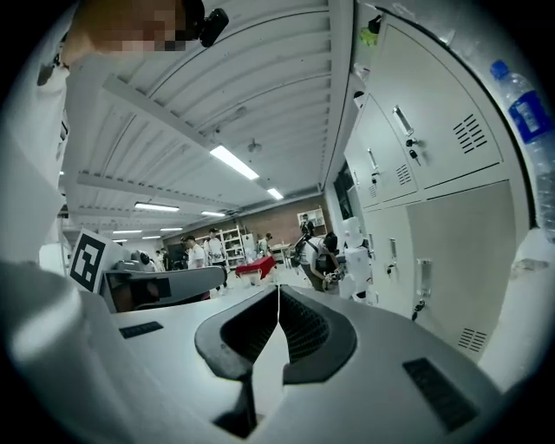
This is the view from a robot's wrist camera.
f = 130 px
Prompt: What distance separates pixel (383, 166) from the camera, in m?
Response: About 0.453 metres.

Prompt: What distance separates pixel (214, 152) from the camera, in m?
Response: About 1.457 metres.

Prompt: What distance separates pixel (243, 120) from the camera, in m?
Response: About 1.453 metres.

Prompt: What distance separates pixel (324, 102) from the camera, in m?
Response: About 1.340 metres.

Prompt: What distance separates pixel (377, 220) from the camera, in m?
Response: About 0.634 metres.

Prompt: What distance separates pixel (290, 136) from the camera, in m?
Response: About 1.999 metres.

